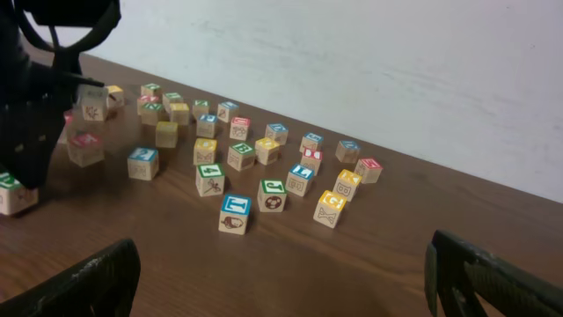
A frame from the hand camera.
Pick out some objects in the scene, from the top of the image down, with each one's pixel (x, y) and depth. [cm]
wooden alphabet block: [228, 110]; 55.1 cm
wooden alphabet block: [206, 123]; 48.6 cm
wooden alphabet block: [239, 127]; 50.2 cm
wooden alphabet block: [278, 132]; 50.4 cm
wooden alphabet block: [166, 132]; 43.5 cm
wooden alphabet block: [312, 141]; 49.9 cm
wooden alphabet block: [266, 149]; 44.7 cm
wooden alphabet block: [84, 150]; 36.4 cm
wooden alphabet block: [347, 151]; 50.8 cm
wooden alphabet block: [204, 152]; 41.0 cm
wooden alphabet block: [242, 156]; 41.9 cm
wooden alphabet block: [142, 163]; 35.9 cm
wooden alphabet block: [369, 169]; 45.8 cm
wooden alphabet block: [299, 179]; 40.0 cm
wooden alphabet block: [210, 179]; 36.0 cm
wooden alphabet block: [347, 183]; 40.9 cm
wooden alphabet block: [272, 195]; 35.4 cm
wooden alphabet block: [329, 208]; 35.6 cm
wooden alphabet block: [234, 215]; 31.0 cm

